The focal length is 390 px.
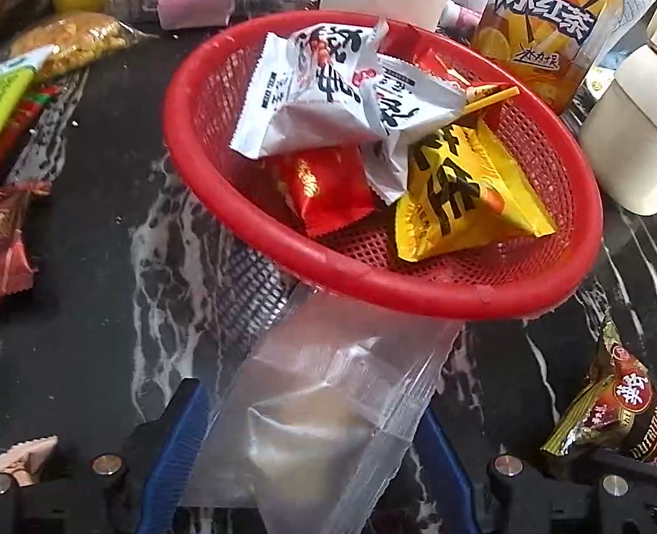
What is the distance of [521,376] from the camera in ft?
0.500

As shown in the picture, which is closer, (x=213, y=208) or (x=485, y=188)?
(x=213, y=208)

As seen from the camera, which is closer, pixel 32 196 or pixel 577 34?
pixel 32 196

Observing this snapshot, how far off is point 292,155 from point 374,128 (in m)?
0.033

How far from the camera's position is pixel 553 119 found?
164mm

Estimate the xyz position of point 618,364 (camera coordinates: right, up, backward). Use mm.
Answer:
(116, -36, -122)

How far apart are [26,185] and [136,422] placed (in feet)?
0.407

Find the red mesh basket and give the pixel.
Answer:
(370, 292)

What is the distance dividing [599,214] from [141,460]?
0.565 ft

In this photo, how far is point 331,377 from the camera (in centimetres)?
9.5

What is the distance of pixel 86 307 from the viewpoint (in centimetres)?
13.0

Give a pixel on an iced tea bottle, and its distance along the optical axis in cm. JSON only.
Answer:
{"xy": [556, 14], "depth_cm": 20.4}

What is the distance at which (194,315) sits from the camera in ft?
0.456

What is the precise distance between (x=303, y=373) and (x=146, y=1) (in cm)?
30.7

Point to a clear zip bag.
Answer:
[338, 366]

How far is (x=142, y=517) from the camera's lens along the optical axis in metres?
0.057

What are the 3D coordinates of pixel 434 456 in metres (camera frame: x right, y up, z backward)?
(0.027, -0.047, -0.087)

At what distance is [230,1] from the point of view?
0.256 meters

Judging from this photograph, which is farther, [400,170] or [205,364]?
[400,170]

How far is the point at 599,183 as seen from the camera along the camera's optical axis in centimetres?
24.7
